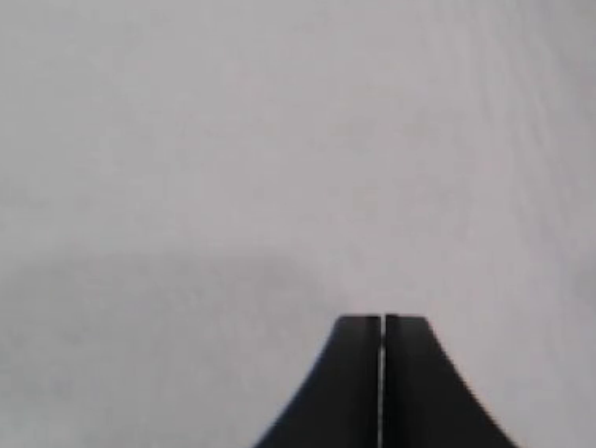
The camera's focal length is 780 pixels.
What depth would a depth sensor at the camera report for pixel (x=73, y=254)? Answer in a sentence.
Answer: The z-distance from the camera to pixel (x=73, y=254) is 199 millimeters.
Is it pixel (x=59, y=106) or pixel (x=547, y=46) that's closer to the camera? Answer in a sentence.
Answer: From the camera's viewpoint, the closer of pixel (x=59, y=106) and pixel (x=547, y=46) is pixel (x=59, y=106).
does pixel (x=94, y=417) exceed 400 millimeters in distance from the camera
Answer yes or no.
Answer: no
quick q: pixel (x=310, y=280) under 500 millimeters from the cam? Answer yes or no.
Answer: yes
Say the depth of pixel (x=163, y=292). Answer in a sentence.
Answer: Looking through the camera, pixel (x=163, y=292) is about 199 millimeters away.
